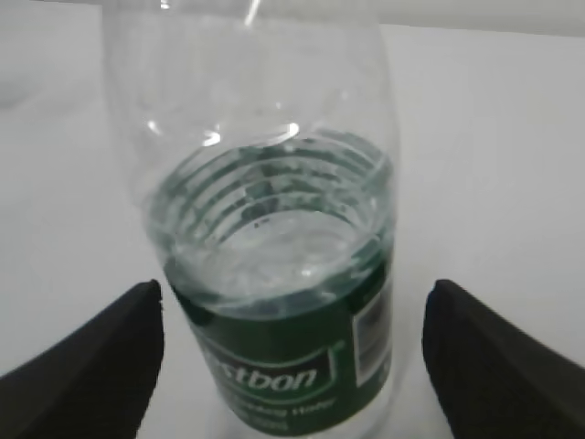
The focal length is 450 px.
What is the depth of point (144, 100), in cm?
36.7
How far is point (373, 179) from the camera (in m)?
0.247
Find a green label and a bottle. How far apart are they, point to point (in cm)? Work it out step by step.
Green label: pixel (295, 375), depth ≈ 10.1 cm
Bottle: pixel (254, 121), depth ≈ 31.7 cm
Offset in the image plane ≈ 10.1 cm
Depth offset = 31.7 - 10.1 = 21.6 cm
Distance = sqrt(offset in the image plane^2 + depth offset^2) = sqrt(10.1^2 + 21.6^2) = 23.8 cm
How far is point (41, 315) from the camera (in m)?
0.206
